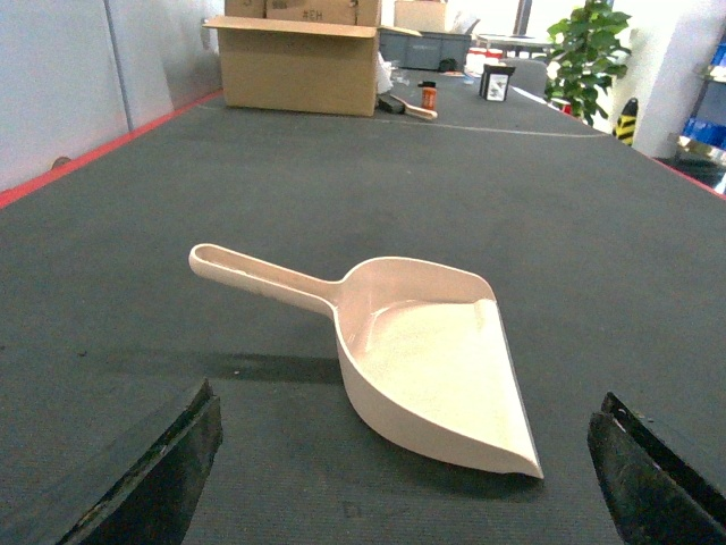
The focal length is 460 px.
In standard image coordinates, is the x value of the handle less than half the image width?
yes
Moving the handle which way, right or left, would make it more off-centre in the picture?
left
